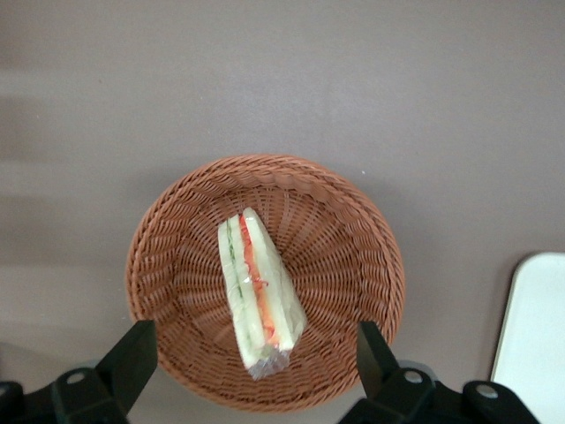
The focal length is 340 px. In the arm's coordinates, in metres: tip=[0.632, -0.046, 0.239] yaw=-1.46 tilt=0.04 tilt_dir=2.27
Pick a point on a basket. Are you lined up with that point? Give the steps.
Basket: at (327, 274)
Spot straight below the gripper: (278, 227)
Error right in the picture ≈ 0.055 m
Error up in the picture ≈ -0.056 m
Picture right, in the arm's axes = (cos(yaw), sin(yaw)) = (cos(-1.46), sin(-1.46)) = (0.111, -0.994)
Picture up, in the arm's axes = (-sin(yaw), cos(yaw)) = (0.994, 0.111)
Move = error right × picture right + error up × picture up = 0.055 × (0.111, -0.994) + (-0.056) × (0.994, 0.111) = (-0.050, -0.061) m
Goal = tip + move = (0.632, -0.046) + (-0.050, -0.061) = (0.582, -0.107) m
Length of the move = √((-0.050)² + (-0.061)²) = 0.079 m
Lined up (within 0.02 m)? 0.079 ≥ 0.02, so no
